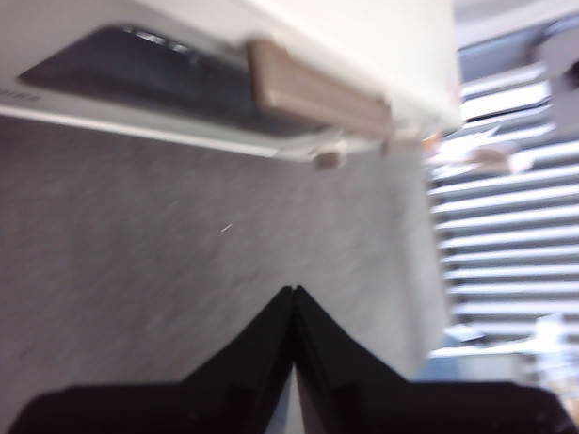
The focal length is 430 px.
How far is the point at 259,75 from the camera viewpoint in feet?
0.55

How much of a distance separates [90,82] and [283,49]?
10.2 centimetres

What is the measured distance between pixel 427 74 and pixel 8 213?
0.956 feet

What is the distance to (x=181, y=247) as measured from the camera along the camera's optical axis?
368mm

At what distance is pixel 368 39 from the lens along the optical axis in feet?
0.74

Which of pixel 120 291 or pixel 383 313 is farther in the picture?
pixel 383 313

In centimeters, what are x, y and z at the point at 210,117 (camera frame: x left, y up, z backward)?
(5.3, 6.7, -28.6)

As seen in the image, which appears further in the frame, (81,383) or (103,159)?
(103,159)

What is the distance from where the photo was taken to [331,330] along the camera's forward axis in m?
0.10

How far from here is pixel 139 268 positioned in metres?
0.33

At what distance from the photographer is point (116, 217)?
0.32 meters

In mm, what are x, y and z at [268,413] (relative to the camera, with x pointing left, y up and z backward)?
(4, -39, -86)

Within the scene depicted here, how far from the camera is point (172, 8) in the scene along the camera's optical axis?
5.72 inches

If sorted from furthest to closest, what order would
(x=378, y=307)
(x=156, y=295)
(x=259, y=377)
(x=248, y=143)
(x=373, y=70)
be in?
1. (x=378, y=307)
2. (x=248, y=143)
3. (x=156, y=295)
4. (x=373, y=70)
5. (x=259, y=377)

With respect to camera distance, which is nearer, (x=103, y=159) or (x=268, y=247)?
(x=103, y=159)

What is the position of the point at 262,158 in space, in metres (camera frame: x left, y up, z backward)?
(0.030, 0.065, -0.474)

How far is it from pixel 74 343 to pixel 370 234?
483 mm

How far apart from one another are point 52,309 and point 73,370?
0.04 m

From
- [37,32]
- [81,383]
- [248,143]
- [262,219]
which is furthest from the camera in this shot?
[262,219]

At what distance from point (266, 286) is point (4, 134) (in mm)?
275

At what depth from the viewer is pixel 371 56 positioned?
0.744ft

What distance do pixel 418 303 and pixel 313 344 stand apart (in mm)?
781

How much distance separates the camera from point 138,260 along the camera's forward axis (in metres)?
0.33
